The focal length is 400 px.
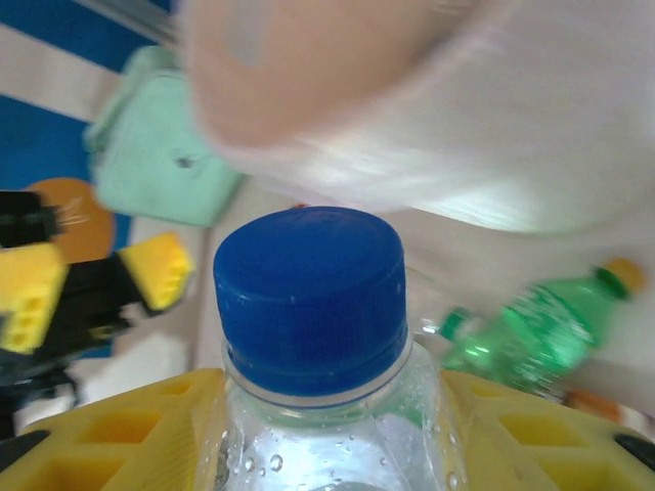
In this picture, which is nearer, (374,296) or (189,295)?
(374,296)

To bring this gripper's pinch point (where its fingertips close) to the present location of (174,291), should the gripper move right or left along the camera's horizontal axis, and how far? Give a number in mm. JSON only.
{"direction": "left", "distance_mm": 119}

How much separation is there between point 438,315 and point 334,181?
10.44 inches

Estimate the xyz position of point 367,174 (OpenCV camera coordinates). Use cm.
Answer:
(1.6, -2.7, 15.5)

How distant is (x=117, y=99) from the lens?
1.906 feet

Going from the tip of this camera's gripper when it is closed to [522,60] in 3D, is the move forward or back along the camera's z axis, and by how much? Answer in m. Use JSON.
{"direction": "forward", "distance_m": 0.026}

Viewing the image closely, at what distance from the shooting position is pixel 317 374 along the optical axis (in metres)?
0.07

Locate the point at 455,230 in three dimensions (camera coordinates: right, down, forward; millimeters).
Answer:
(139, -16, 427)

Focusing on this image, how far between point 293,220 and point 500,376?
26.4cm

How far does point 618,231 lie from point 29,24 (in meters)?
0.87

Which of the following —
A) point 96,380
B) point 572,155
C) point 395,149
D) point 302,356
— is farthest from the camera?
point 96,380

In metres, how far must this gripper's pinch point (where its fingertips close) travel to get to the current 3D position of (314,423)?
0.02

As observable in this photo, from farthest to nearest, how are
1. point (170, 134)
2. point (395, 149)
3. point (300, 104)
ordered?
point (170, 134) > point (300, 104) > point (395, 149)

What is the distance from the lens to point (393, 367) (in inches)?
2.91

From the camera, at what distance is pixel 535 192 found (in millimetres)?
224

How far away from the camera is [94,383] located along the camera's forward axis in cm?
69.9

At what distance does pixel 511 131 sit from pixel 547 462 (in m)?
0.12

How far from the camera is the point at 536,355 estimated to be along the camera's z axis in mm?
282

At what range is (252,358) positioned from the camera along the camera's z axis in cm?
6.8

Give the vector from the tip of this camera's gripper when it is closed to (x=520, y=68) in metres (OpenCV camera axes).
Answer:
(0.058, -0.088, 0.028)

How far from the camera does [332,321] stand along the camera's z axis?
0.06 meters

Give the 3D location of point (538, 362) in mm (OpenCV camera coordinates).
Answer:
(150, 83, 282)

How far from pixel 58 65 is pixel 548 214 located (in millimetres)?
782

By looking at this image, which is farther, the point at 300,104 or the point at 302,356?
the point at 300,104

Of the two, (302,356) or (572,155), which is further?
(572,155)

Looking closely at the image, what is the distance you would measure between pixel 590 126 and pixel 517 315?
163 mm

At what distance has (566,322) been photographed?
279 mm
